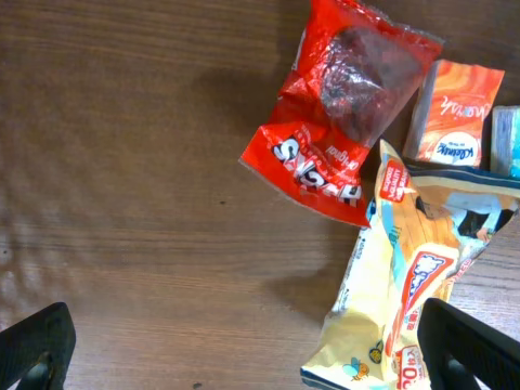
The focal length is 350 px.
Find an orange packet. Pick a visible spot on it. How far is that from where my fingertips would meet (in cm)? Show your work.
Where the fingertips would meet: at (245, 320), depth ≈ 9.5 cm
Orange packet: at (460, 86), depth ≈ 25.0 cm
Forward = object depth − fingertip depth = 25.0 − 9.5 = 15.5 cm
Right of the fingertips ≈ 15.3 cm
Down from the fingertips ≈ -11.3 cm
Distance = √(forward² + right² + down²) = √(15.5² + 15.3² + (-11.3)²) = 24.5 cm
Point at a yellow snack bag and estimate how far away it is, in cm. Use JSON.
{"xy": [439, 209], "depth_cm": 24.1}
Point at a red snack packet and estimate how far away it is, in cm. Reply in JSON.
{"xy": [364, 60], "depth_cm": 24.0}
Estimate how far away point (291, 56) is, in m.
0.28
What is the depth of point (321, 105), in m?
0.25
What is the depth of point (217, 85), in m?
0.28
